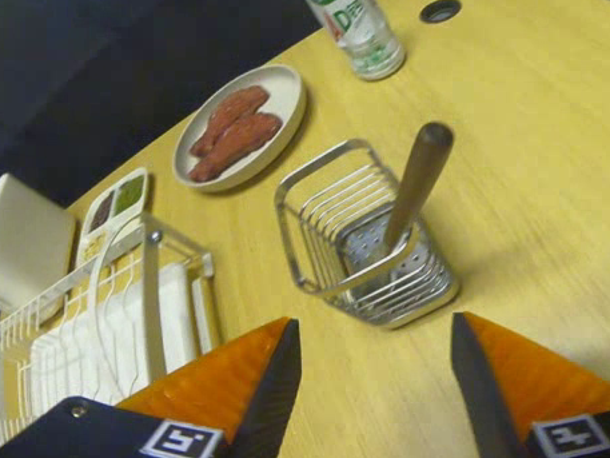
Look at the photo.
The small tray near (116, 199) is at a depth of 62.8 cm.
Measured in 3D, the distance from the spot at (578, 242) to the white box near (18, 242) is 67.0 cm.
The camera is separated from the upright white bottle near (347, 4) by 36.1 cm.
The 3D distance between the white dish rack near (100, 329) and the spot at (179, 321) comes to 15.1 cm.
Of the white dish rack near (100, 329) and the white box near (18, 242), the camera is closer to the white dish rack.
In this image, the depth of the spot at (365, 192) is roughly 32.2 cm.
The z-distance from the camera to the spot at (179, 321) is 40.3 cm.
